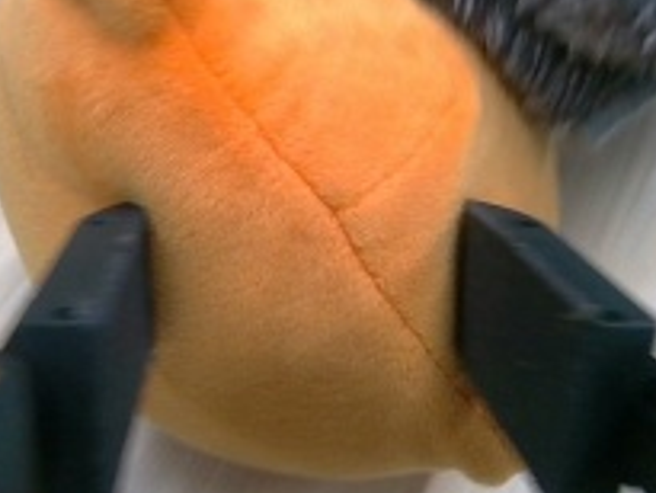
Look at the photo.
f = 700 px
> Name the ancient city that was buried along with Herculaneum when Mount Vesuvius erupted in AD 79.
Pompeii
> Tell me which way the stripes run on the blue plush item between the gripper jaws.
The plush item between the jaws is orange-tan rather than blue, and it has seams but no stripes.
> For the log: distance between the toy at (270, 193) and the surface at (273, 385)?
~25 mm
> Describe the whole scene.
A soft, orange-tan plush item with visible stitched seams fills most of the view, with a dark gripper jaw on either side of it. Something shaggy and dark grey is at the top right, and the surface behind is pale and blurry.
> How far away does the toy at (270, 193) sit from the point where this was shot?
Roughly 85 mm.
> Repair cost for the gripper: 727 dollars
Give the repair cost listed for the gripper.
The listed repair cost for the gripper is 727 dollars.
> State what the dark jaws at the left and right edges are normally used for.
They are normally used for gripping and holding objects so they can be picked up or moved.
